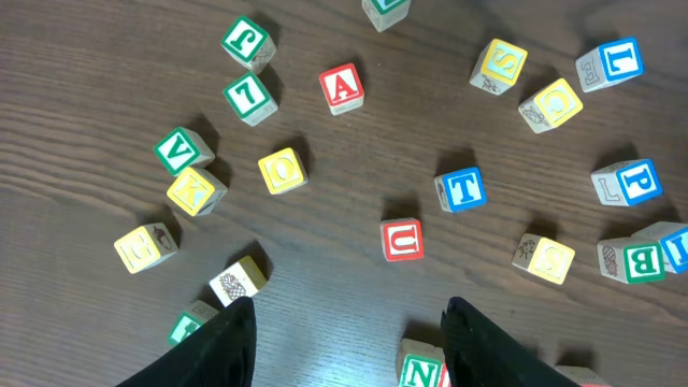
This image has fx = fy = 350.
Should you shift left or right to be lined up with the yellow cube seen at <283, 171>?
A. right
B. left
B

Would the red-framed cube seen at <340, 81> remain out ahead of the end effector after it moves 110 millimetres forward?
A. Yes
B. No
A

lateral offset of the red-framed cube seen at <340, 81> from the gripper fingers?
Left: 5 millimetres.

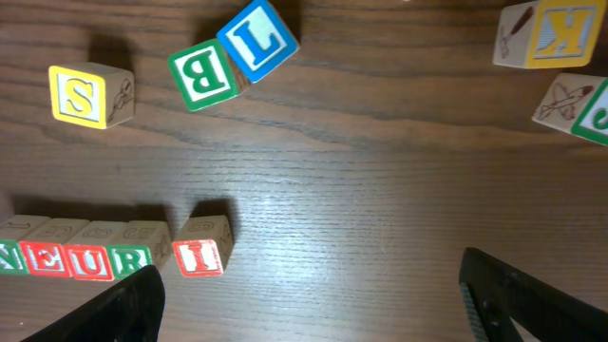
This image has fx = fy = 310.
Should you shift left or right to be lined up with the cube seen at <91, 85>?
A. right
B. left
B

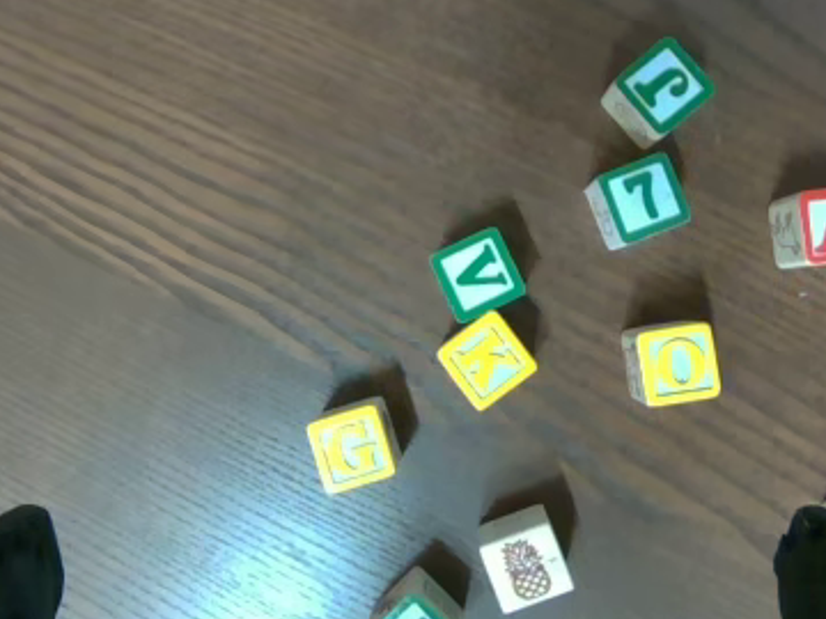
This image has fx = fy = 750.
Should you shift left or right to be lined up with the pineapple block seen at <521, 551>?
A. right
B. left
A

